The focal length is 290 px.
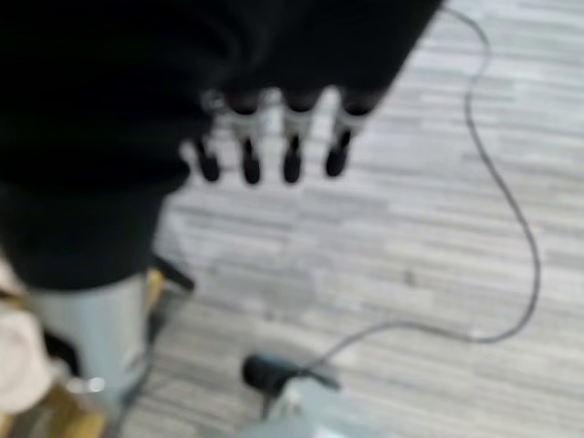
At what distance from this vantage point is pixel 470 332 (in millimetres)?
581

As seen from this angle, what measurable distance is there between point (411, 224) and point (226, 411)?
578 mm

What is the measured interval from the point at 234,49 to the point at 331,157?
0.103m

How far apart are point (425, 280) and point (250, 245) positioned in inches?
16.14

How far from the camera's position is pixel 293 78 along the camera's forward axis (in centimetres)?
9.0

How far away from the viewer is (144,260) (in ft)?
0.273

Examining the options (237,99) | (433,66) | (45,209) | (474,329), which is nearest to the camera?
(45,209)

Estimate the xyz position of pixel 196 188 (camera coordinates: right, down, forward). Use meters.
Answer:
(-0.230, -0.127, 0.814)

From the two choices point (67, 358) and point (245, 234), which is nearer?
point (67, 358)

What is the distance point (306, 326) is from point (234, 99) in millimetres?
572

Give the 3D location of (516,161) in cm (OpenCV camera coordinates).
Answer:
(60.9, -18.2, 73.5)

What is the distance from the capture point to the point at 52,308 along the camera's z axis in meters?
0.080

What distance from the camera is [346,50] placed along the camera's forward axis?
3.16 inches

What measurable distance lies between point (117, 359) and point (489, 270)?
0.739 metres

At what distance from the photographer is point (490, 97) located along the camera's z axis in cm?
83.6

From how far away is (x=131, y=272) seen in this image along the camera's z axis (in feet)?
0.269

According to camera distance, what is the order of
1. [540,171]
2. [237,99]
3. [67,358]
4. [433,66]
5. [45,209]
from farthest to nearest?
1. [433,66]
2. [540,171]
3. [237,99]
4. [67,358]
5. [45,209]

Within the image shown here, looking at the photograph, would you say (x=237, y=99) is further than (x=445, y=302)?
No

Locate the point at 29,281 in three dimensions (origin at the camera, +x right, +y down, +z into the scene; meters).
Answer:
(-0.064, 0.012, 0.074)

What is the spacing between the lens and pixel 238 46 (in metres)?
0.062

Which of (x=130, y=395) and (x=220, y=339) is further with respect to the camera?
(x=220, y=339)

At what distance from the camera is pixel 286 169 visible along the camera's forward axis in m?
0.178

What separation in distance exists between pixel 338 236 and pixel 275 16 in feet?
2.156
